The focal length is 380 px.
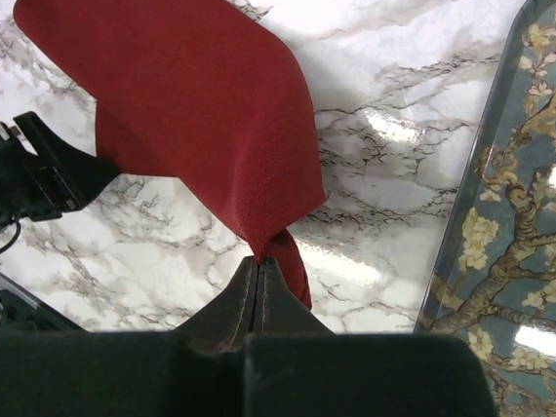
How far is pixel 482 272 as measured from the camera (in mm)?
277

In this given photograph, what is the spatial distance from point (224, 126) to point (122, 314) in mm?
279

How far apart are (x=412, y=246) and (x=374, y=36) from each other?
0.554 feet

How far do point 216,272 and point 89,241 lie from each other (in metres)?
0.20

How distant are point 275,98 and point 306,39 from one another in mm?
76

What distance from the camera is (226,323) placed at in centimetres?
8.3

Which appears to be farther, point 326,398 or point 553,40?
point 553,40

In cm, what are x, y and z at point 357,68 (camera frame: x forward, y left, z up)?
(31.2, -6.5, 11.4)

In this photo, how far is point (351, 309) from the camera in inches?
13.07

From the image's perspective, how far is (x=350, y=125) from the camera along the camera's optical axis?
1.045 ft

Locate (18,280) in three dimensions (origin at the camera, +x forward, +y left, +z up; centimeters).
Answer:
(57.9, 40.0, -11.0)

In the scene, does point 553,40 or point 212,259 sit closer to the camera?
point 553,40

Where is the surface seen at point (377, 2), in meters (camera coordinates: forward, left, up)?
(0.301, -0.078, 0.162)

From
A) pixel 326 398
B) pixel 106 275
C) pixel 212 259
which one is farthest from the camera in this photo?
pixel 106 275

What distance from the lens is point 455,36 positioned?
0.28 metres

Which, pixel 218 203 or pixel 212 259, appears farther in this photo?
pixel 212 259

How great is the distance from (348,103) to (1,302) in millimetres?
618

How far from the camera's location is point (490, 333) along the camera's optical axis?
0.28 meters

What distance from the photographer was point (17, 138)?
343 mm

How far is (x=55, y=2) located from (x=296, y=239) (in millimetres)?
376

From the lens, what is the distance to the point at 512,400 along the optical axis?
0.27 metres

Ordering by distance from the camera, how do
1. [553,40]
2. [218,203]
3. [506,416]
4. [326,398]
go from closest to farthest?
1. [326,398]
2. [553,40]
3. [506,416]
4. [218,203]

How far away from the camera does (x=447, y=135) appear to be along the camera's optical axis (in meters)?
0.29
